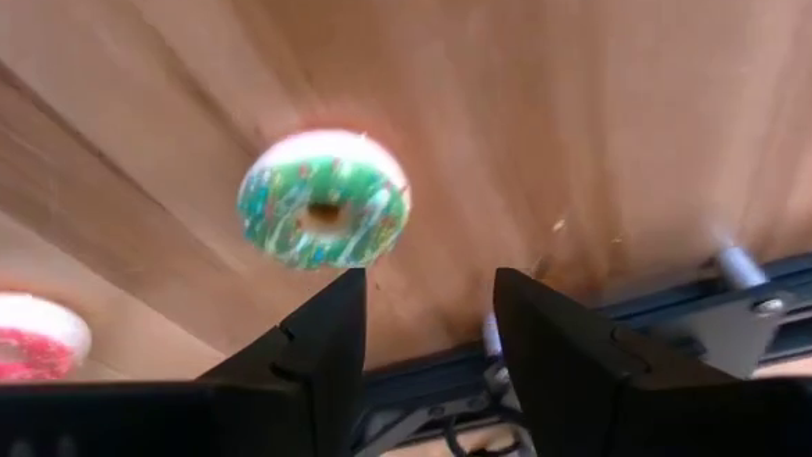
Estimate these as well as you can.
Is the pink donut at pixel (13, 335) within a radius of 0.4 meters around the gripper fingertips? Yes
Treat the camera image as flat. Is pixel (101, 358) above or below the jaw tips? Below
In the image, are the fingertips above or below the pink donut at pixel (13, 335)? Above
